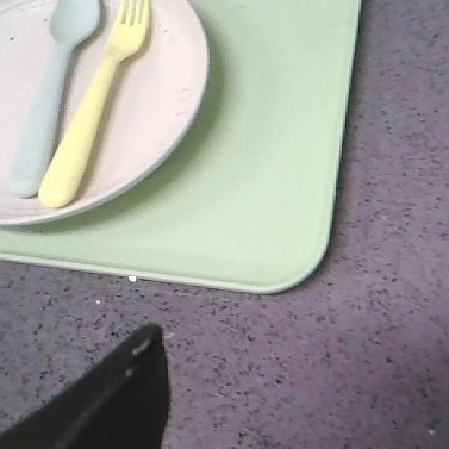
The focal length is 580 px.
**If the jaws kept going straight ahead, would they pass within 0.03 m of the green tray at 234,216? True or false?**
False

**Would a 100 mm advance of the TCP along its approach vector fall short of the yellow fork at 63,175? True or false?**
True

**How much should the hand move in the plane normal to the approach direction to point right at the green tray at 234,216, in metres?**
You'd move 0.049 m left and 0.051 m down.

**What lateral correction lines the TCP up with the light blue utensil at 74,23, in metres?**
My estimate is 0.160 m left.

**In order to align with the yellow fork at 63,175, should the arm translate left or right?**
Left.

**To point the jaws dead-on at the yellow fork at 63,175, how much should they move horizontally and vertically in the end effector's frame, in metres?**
Go 0.143 m left and 0.030 m down.

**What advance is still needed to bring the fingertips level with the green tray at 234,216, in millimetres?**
207 mm forward.

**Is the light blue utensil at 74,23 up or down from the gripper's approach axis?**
You'd move up.

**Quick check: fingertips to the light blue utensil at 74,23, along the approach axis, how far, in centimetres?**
Estimated 30.0 cm.

